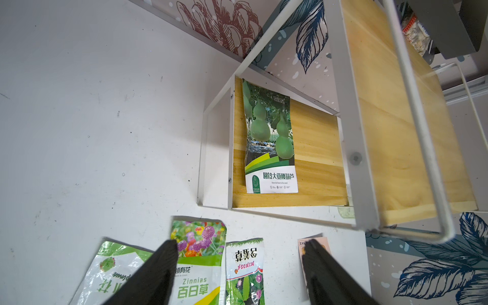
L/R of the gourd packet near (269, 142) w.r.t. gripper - right
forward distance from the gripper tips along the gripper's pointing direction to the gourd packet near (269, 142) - 20.2 centimetres
